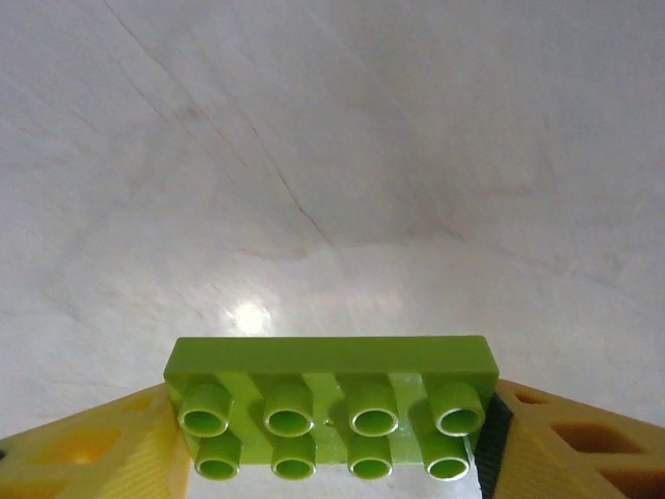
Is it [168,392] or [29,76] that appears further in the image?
[29,76]

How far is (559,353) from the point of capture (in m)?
0.147

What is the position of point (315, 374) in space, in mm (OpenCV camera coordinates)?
(-2, 23, 77)

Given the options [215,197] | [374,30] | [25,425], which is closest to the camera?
[374,30]

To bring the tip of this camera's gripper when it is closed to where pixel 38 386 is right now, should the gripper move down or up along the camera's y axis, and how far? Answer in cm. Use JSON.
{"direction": "down", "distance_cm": 2.0}

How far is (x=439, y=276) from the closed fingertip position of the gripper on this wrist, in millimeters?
63

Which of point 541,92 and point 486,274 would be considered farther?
point 486,274

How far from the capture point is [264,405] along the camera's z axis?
3.19 inches

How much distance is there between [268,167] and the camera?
126 millimetres

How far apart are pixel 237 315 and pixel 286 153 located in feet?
0.200

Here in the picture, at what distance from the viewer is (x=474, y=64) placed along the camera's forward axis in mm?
112

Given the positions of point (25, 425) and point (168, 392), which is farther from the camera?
point (25, 425)

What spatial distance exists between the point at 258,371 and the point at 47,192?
105 mm

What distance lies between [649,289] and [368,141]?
108 millimetres

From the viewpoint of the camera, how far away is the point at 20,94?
0.121 metres

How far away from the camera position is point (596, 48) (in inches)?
4.31

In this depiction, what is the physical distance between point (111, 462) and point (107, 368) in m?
0.114

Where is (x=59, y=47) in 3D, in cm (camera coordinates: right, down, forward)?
(-7.6, -5.8, 11.5)

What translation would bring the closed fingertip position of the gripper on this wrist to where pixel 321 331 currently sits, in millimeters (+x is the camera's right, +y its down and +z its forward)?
(-4, -6, 55)

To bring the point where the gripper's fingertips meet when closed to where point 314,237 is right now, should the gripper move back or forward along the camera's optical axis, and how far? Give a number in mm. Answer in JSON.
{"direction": "forward", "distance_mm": 42}

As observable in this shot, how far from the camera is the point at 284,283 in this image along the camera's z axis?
14.1 centimetres

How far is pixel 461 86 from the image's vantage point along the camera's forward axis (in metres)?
0.115

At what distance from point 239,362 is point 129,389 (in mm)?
110

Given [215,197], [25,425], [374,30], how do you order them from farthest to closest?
1. [25,425]
2. [215,197]
3. [374,30]

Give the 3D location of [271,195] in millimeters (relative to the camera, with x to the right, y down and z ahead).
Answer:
(-18, -17, 129)

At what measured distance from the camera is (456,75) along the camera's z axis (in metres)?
0.114

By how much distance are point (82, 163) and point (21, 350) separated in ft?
0.276
